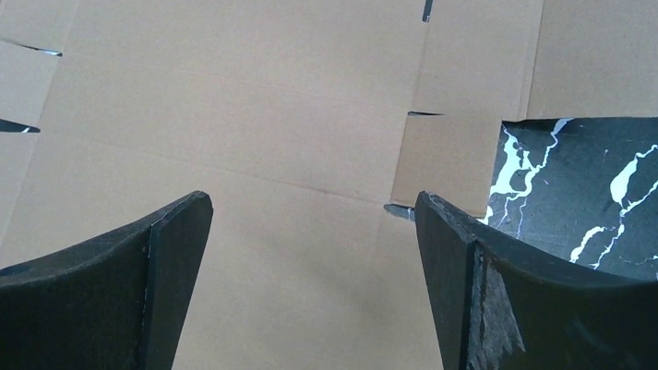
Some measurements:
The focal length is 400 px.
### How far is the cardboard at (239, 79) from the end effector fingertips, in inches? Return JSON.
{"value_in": 5.7}

